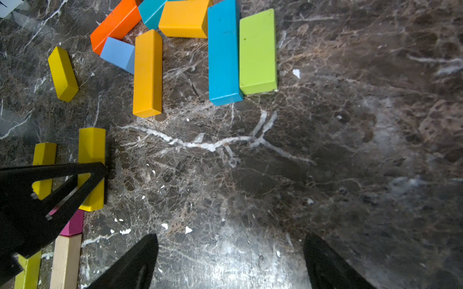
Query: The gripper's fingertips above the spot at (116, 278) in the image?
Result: yes
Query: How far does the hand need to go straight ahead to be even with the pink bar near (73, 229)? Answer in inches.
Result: 3.0 inches
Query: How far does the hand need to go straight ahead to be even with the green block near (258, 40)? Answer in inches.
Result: 3.8 inches
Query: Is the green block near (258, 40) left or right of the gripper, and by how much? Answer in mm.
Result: 23 millimeters to the right
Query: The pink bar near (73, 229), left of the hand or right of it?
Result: left
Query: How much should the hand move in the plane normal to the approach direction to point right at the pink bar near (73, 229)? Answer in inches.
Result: 7.8 inches to the left, 3.5 inches down
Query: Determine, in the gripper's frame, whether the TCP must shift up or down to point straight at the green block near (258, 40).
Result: up
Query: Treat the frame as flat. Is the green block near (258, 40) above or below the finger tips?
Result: above
